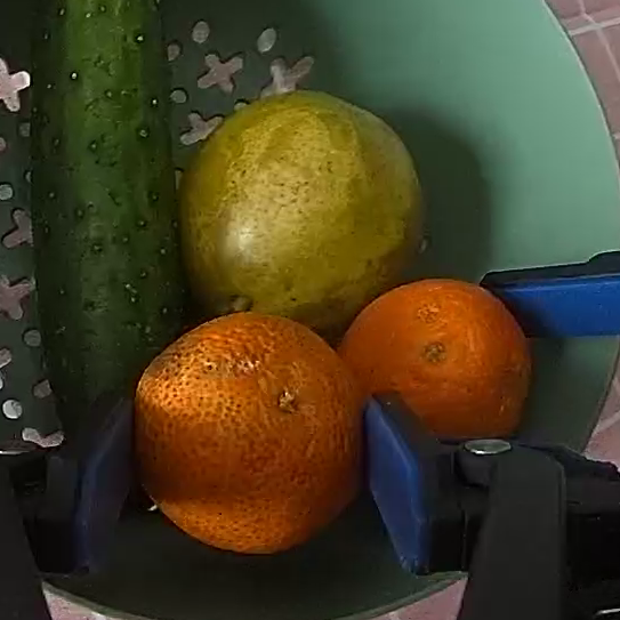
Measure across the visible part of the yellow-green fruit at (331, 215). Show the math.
True span ≈ 6.1 cm
Edges: (181, 188), (420, 231)
Span in the image = √((420 − 181)² + (231 − 188)²) = 243 px
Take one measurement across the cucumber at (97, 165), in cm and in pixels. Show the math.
True span ≈ 3.4 cm
Edges: (32, 171), (173, 160)
Span in the image = √((173 − 32)² + (171 − 160)²) = 141 px
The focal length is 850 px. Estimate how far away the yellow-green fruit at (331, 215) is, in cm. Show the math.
Distance = focal length × true span / span in the image = 850 × 6.1 / 243 = 21.3 cm
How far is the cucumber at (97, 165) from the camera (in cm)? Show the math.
Distance = focal length × true span / span in the image = 850 × 3.4 / 141 = 20.5 cm
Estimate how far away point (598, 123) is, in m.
0.21
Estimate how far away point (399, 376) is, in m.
0.18
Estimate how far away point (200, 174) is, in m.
0.21
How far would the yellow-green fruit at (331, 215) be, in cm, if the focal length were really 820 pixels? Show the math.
Distance = focal length × true span / span in the image = 820 × 6.1 / 243 = 20.6 cm
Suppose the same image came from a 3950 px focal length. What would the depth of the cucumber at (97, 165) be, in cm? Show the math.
Distance = focal length × true span / span in the image = 3950 × 3.4 / 141 = 95.2 cm
